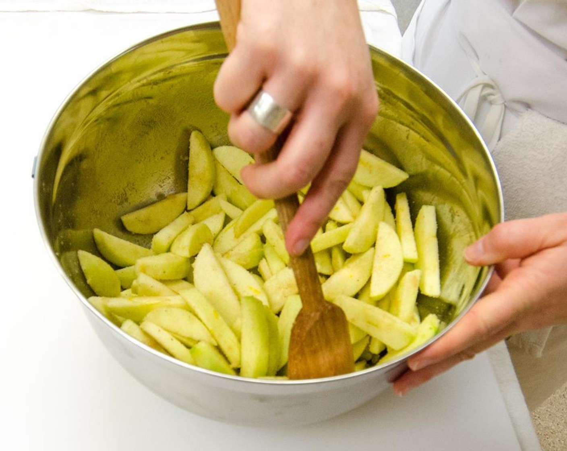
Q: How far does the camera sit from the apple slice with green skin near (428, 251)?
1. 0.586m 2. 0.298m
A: 1
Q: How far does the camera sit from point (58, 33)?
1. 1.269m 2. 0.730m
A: 2
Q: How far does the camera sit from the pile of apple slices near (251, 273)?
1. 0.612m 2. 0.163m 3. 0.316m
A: 1
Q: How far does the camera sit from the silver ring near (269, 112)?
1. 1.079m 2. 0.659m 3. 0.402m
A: 3
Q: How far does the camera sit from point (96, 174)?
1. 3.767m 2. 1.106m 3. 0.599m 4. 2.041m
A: 3
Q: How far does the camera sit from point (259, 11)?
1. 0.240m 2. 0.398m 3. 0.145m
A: 2
